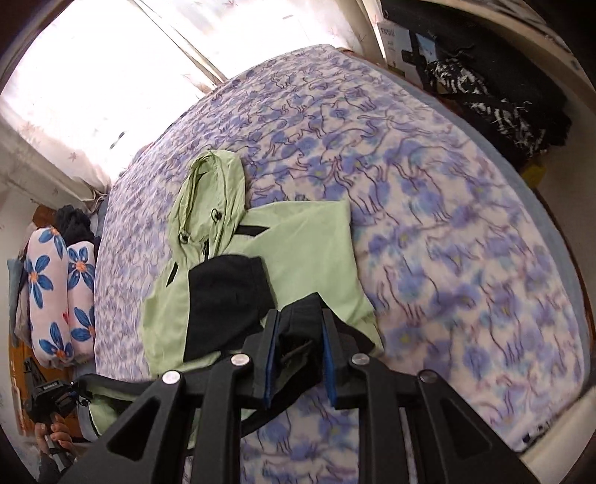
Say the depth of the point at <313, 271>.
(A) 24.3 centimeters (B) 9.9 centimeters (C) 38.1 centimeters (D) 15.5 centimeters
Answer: C
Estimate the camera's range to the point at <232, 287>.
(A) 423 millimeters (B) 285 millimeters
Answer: A
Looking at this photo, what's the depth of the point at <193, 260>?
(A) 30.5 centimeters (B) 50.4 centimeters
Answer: B
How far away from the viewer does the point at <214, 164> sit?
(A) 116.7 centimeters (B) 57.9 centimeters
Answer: B
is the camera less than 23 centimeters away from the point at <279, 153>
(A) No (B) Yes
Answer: A
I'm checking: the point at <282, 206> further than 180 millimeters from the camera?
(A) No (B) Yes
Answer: B
